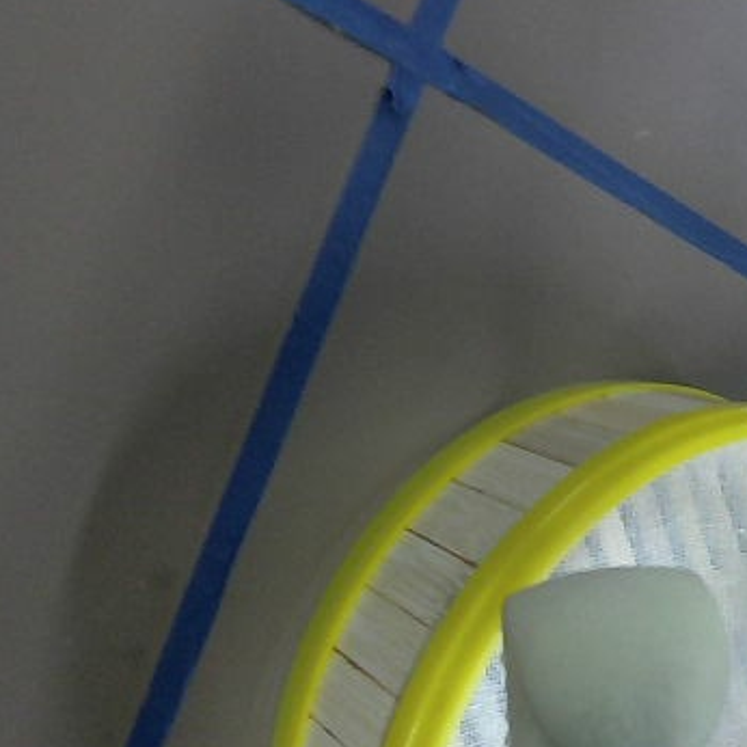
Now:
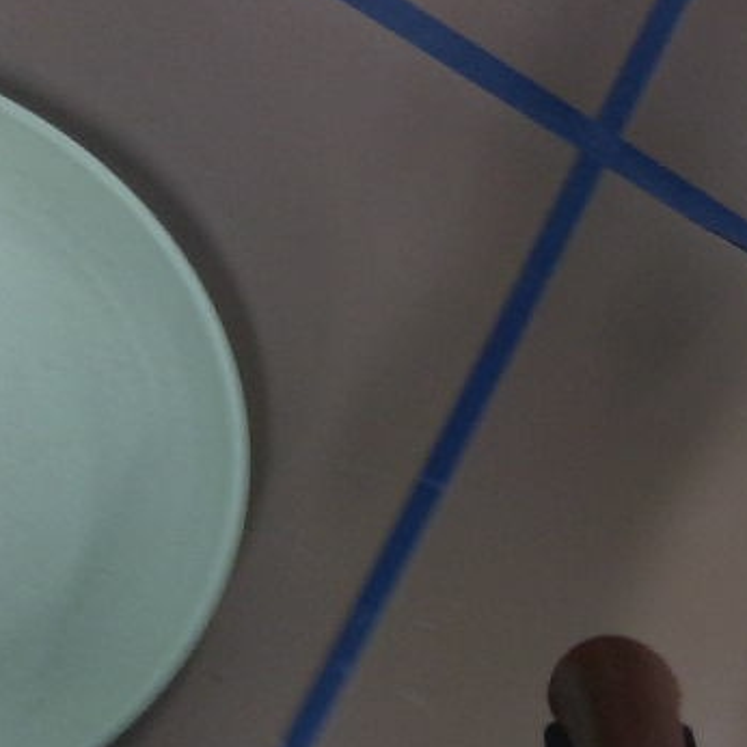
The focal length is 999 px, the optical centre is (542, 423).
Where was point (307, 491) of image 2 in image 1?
out of view
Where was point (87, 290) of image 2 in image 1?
out of view
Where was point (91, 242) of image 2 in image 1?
out of view
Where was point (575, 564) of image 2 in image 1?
out of view
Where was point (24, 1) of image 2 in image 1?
out of view
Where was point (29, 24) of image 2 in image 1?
out of view
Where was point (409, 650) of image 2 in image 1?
out of view
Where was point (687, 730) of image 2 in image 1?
on the gripper
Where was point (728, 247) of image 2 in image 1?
out of view
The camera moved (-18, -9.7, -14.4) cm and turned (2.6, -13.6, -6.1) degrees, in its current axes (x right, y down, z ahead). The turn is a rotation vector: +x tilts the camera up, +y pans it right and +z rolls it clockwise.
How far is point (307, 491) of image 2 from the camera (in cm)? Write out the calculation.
Same point in image 1: out of view, so can't triangulate
Estimated depth ≈ 29.9 cm
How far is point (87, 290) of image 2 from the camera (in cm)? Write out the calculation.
Same point in image 1: out of view, so can't triangulate
Estimated depth ≈ 26.4 cm
